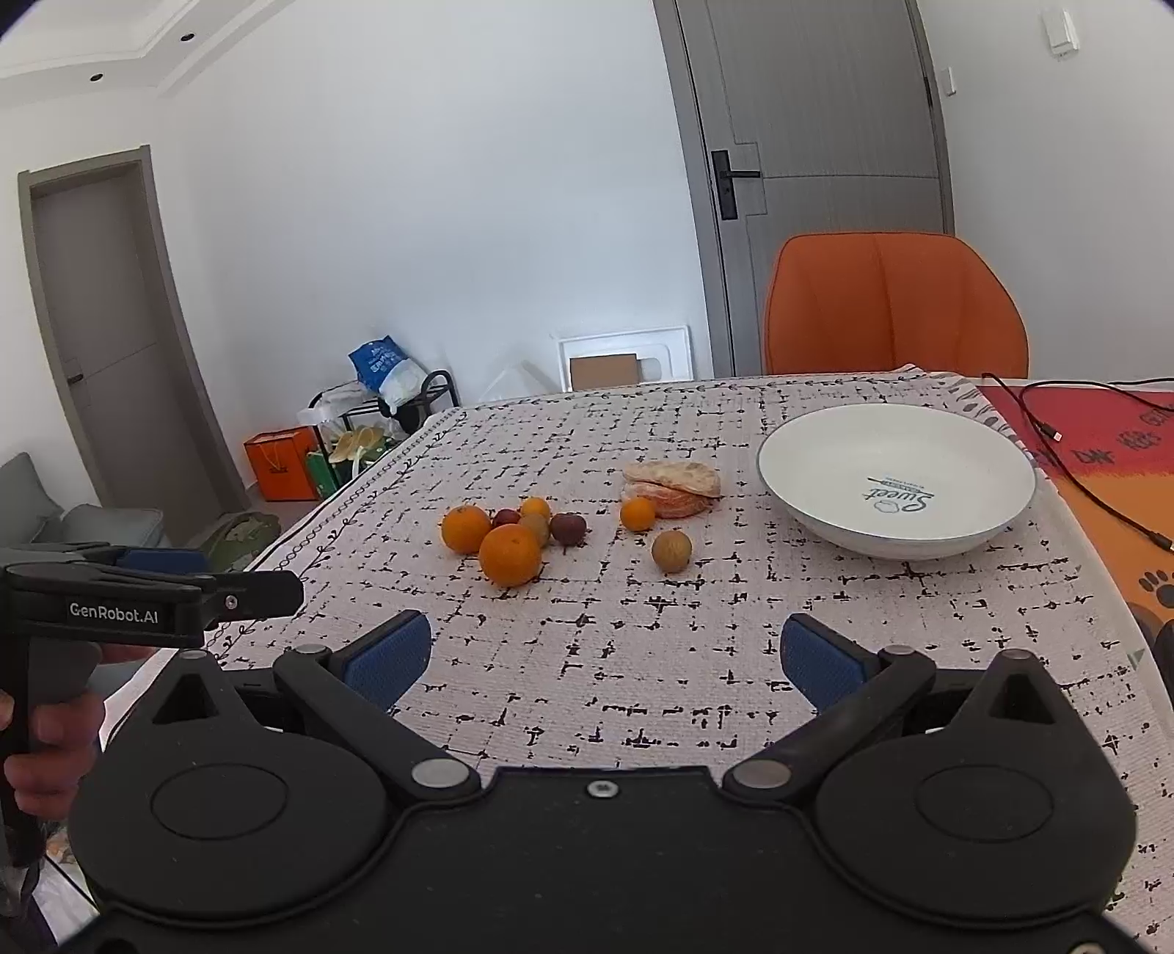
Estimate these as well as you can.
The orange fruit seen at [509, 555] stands 3.3 cm high.
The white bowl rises 3.8 cm from the tabletop.
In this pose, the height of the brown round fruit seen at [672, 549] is 1.9 cm.
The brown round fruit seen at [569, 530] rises 1.7 cm from the tabletop.
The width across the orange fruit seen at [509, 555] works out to 4.1 cm.
